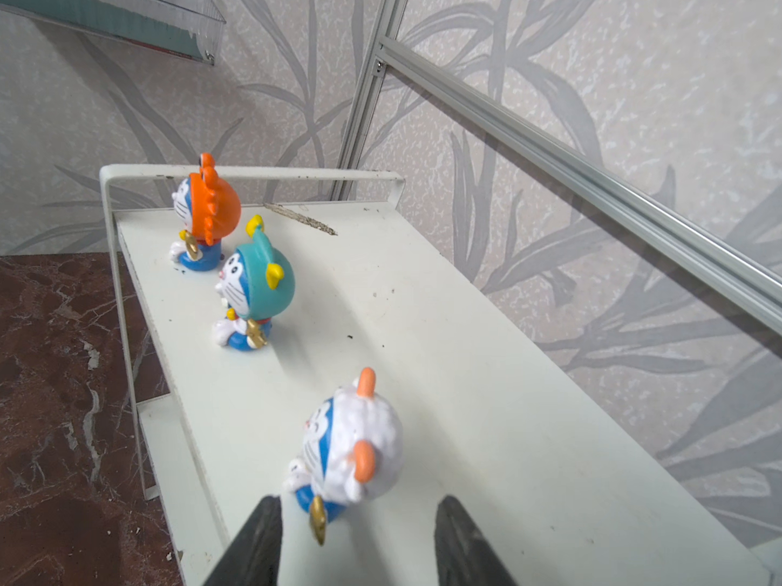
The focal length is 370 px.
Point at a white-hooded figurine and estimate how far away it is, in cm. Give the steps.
Position in the image: (344, 470)
Edges: (312, 416), (378, 495)
Apparent size = √((378 − 312)² + (495 − 416)²) = 103 px
Physical size ≈ 2.6 cm
Depth = focal length × physical size / apparent size = 370 × 2.6 / 103 = 9.3 cm
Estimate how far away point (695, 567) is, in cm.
15.0
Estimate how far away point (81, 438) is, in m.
0.420
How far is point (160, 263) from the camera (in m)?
0.177
